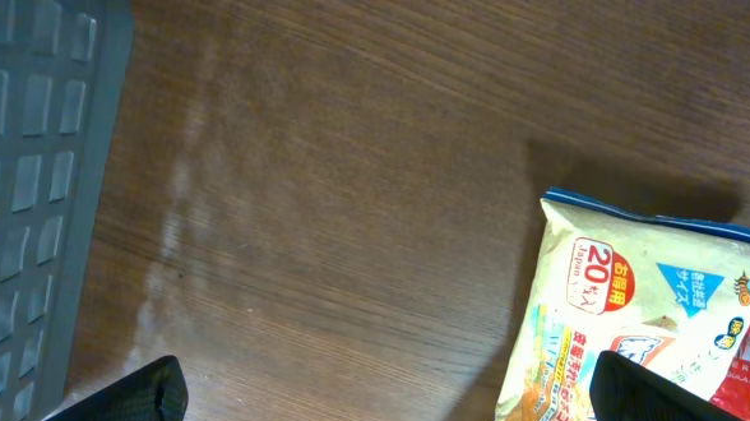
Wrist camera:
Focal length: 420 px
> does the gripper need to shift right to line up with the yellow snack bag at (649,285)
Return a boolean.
true
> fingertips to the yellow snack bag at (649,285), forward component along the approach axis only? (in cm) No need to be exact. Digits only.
11
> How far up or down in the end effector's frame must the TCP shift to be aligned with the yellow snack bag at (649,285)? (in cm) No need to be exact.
5 down
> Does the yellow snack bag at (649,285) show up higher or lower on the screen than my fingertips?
higher
